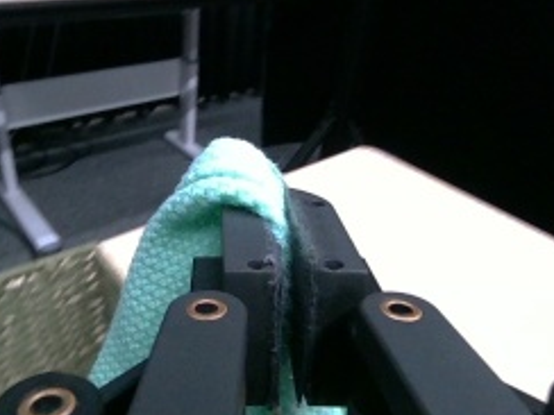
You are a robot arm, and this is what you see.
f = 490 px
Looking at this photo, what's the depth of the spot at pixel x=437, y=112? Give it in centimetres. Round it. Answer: Roughly 166 centimetres from the viewpoint.
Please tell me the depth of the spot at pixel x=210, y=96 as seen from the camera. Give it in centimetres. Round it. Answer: Depth: 261 centimetres.
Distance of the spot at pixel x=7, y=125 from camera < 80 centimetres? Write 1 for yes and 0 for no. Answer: 0
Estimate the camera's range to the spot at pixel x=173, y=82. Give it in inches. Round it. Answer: I'd estimate 78 inches.
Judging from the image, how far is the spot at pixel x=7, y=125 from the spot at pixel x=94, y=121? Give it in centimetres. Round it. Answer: Around 60 centimetres, point to point.
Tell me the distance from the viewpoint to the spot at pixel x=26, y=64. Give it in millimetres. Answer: That's 1729 millimetres.
